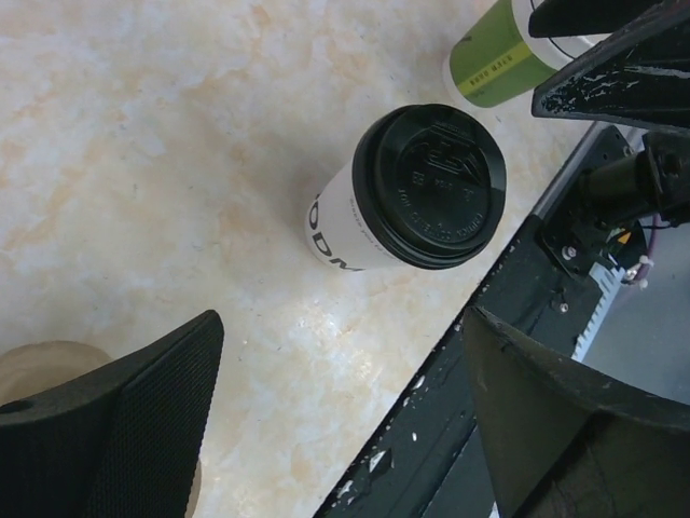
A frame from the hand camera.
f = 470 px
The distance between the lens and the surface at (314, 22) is three hundred seventy millimetres.
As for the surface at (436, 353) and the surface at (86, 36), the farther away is the surface at (436, 353).
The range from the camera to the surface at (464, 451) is three hundred sixty-one millimetres.
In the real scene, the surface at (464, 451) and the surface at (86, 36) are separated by three hundred ninety-two millimetres, point to point.
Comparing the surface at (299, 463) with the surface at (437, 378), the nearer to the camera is the surface at (299, 463).
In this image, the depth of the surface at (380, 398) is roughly three hundred forty-one millimetres.
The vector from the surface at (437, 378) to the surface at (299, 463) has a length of one hundred twenty-six millimetres.
